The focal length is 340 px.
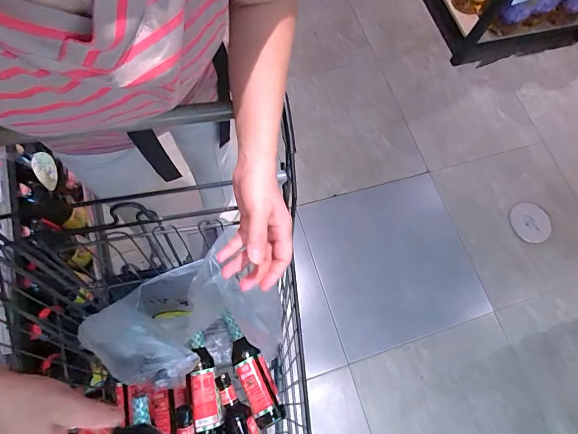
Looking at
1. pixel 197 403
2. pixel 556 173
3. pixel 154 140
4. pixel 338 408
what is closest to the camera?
pixel 154 140

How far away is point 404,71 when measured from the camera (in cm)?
152.3

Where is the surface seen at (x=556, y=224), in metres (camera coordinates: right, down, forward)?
(1.031, 0.029, 1.327)

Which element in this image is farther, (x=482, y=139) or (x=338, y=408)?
(x=482, y=139)

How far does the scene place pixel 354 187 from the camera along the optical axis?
4.421 feet

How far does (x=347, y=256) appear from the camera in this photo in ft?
4.183

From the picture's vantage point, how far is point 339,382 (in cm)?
111.5

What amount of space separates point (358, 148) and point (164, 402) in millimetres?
1079

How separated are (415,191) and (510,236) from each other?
15.28 inches

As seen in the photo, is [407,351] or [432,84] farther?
[432,84]

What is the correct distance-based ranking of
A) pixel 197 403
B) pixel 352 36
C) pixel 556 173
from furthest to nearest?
pixel 352 36, pixel 556 173, pixel 197 403

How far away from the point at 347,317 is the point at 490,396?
522mm

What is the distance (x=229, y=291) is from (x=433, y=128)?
124.7 cm

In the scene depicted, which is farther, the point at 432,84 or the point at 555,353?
the point at 432,84

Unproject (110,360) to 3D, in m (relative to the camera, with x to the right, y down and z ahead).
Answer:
(-0.300, 0.242, 0.581)

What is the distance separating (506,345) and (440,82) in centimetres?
108.3

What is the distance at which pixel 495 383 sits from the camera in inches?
45.35

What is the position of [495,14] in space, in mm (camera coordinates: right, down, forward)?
(761, -748, 1269)

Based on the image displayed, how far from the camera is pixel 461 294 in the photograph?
1252 mm

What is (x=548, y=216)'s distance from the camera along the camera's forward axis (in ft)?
4.345

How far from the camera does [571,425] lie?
3.609 feet

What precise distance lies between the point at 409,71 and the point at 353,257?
0.877 meters

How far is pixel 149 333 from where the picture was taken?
22.80 inches
